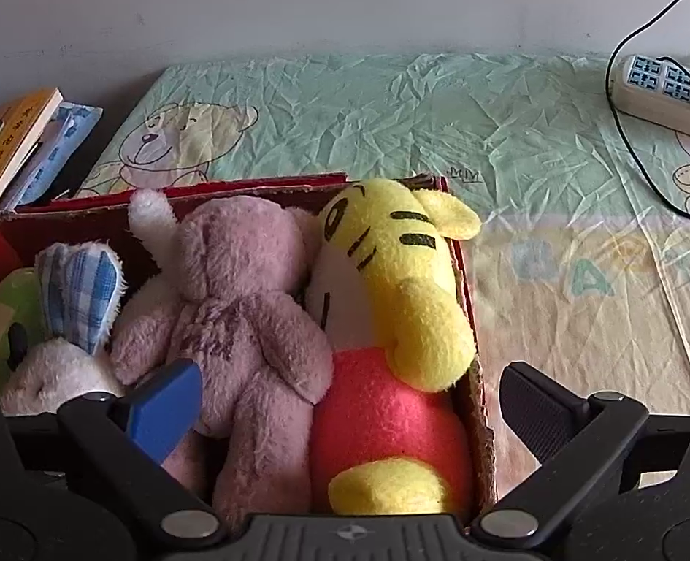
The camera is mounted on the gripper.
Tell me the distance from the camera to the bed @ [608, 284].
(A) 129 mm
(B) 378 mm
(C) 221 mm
B
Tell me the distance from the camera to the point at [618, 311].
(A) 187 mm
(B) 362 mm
B
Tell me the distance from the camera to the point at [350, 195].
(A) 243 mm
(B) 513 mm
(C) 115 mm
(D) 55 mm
A
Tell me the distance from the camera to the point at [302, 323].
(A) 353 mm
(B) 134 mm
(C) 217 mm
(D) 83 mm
C
